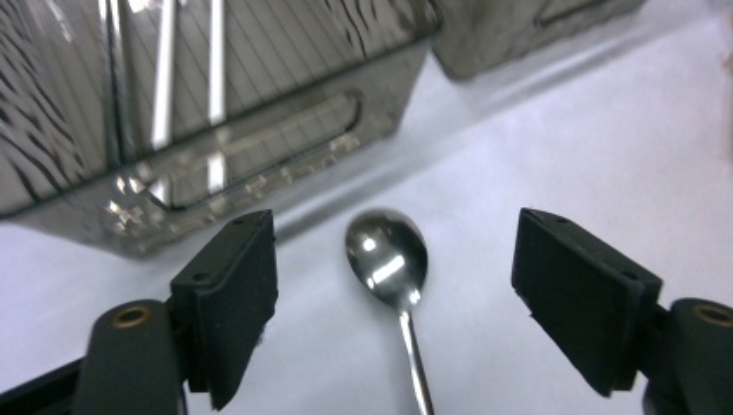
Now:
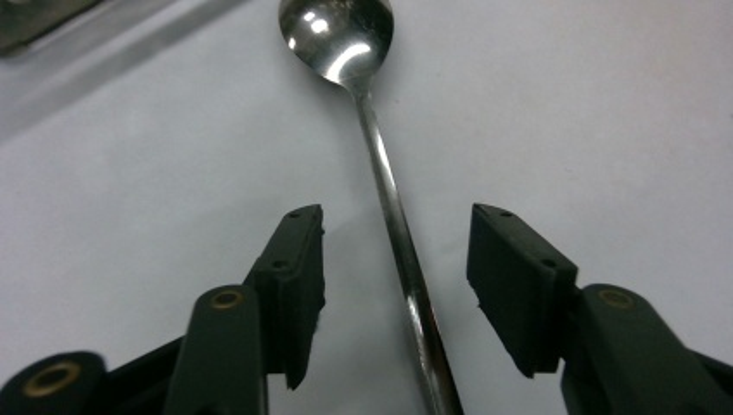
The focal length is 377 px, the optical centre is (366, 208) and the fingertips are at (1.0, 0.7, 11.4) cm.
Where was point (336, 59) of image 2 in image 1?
[378, 270]
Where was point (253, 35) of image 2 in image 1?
[322, 251]
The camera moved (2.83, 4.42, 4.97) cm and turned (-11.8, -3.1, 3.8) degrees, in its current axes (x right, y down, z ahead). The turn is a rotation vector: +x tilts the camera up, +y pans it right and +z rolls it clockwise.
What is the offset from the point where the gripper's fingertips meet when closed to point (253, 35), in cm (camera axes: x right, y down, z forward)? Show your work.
Match in image 1: (322, 251)
Lens distortion: small
Corrected for the turn = (322, 251) rotated by (11.8, 3.1, -3.8) degrees = (343, 175)
Shift in y = 175 - 35 = 140 px
Pixels from centre = 175 - 208 = -33 px
Depth = (focal length · move down - pixels from centre · move ahead) / shift = (377 · 4.42 - (-33) · 4.97) / 140 = (1666.34 - (-164.01)) / 140 = 1830.35 / 140 = 13.1 cm
Right of the camera = (x - centre x) · depth / focal length = (253 - 366) · 13.1 / 377 = -3.9 cm
Down from the camera = (y - centre y) · depth / focal length = (35 - 208) · 13.1 / 377 = -6.0 cm
Offset = (right, down, depth) - fingertips = (-3.9, -6.0, 13.1) - (1.0, 0.7, 11.4) = (-4.9, -6.7, 1.7) cm
If I closed now, would that point be between the fingertips? no
